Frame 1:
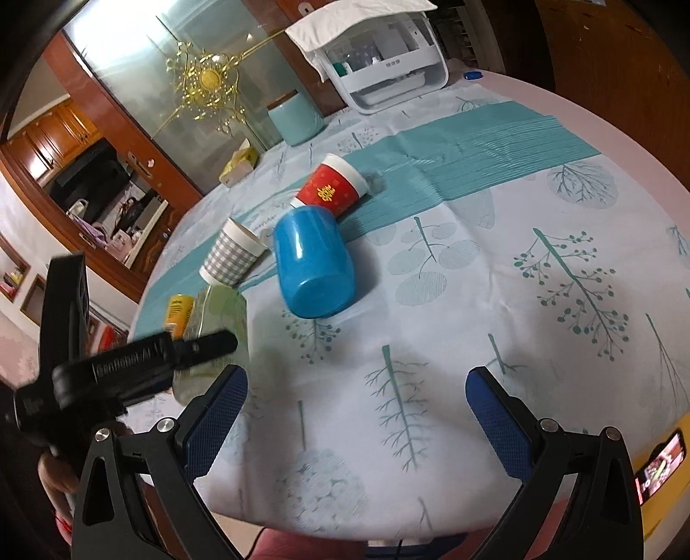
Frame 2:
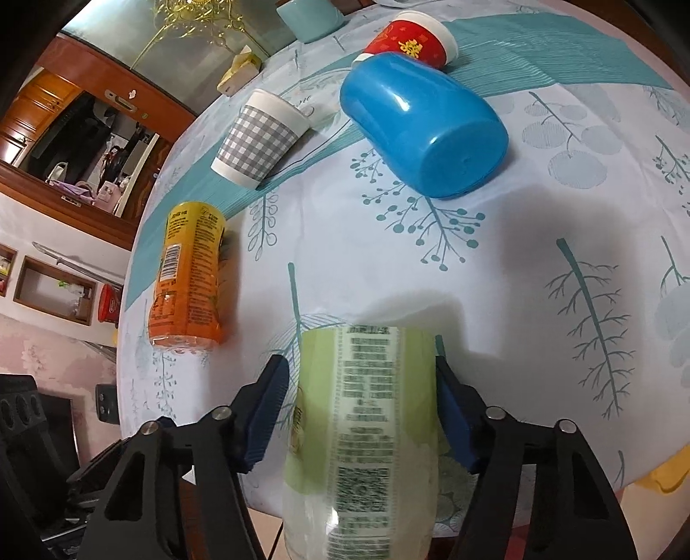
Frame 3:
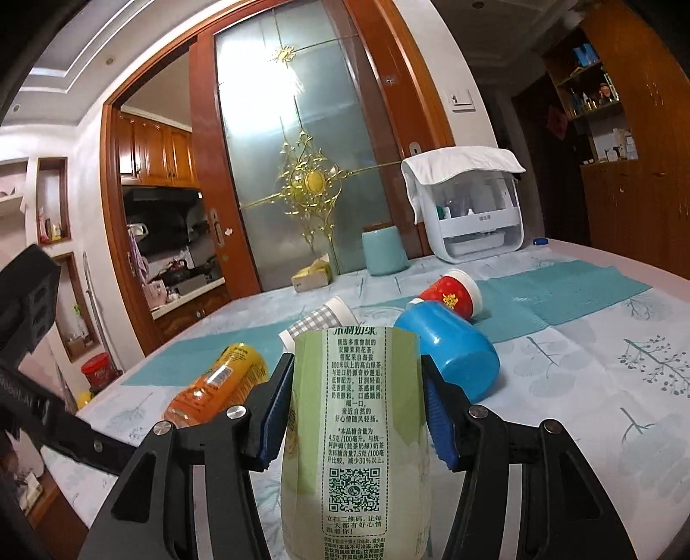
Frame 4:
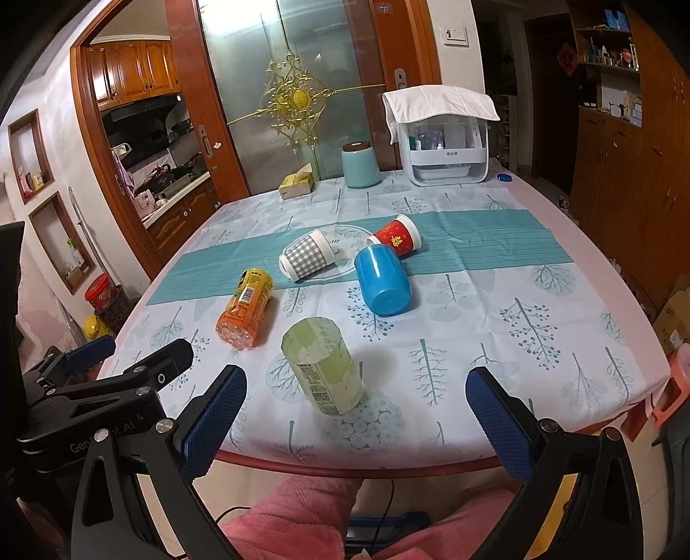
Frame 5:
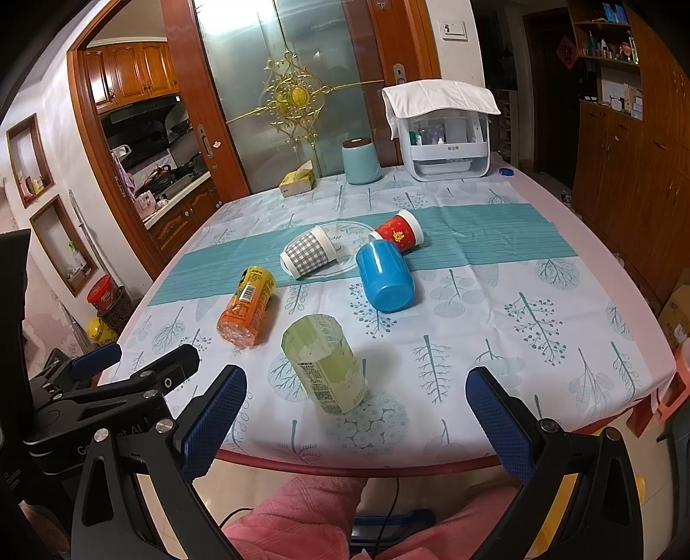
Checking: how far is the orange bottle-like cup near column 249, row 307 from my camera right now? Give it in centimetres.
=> 37.5 cm
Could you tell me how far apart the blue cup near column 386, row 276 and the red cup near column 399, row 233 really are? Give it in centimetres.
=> 12.2 cm
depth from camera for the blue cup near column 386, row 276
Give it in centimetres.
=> 36.2 cm
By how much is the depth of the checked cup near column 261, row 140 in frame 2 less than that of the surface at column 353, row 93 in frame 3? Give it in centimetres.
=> 56.2 cm
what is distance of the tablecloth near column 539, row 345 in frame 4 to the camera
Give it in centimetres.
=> 30.1 cm
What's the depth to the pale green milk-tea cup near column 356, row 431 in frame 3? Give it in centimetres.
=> 7.8 cm
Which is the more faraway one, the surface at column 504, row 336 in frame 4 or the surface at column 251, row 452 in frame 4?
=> the surface at column 504, row 336 in frame 4
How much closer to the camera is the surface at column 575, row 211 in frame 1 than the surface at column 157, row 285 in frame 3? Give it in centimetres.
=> 117.8 cm
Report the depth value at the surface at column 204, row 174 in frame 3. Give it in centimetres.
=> 86.4 cm
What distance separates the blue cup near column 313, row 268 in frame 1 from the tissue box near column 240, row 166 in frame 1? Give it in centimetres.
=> 63.3 cm
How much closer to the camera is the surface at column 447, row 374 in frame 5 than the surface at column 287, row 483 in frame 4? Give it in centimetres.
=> 8.2 cm
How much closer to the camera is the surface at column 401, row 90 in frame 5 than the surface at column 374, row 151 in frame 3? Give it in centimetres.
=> 27.6 cm
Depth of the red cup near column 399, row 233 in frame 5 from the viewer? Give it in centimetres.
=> 44.6 cm
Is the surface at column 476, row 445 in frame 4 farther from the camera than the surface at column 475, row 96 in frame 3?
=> no
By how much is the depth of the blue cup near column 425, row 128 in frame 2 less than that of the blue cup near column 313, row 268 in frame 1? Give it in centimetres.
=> 10.9 cm
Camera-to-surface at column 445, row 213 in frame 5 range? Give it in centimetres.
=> 57.1 cm
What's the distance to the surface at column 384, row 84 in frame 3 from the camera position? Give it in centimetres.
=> 71.6 cm
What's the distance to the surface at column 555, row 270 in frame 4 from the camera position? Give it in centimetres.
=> 39.6 cm
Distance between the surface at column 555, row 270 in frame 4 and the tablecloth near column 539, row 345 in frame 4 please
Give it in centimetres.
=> 19.1 cm
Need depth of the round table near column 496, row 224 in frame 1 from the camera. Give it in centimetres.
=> 22.1 cm
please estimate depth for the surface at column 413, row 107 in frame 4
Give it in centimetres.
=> 56.4 cm
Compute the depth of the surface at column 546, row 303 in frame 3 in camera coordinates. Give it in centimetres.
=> 31.4 cm
